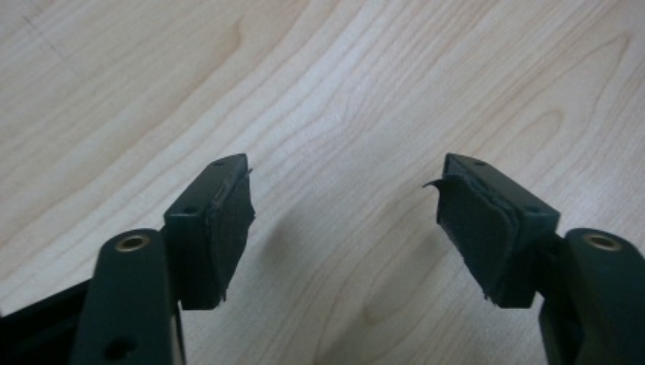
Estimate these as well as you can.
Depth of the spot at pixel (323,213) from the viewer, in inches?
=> About 4.6 in.
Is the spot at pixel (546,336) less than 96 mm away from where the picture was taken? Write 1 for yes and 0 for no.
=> 1
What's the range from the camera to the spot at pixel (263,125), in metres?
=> About 0.132 m.
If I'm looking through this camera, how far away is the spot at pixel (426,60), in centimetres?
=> About 13.8 cm.
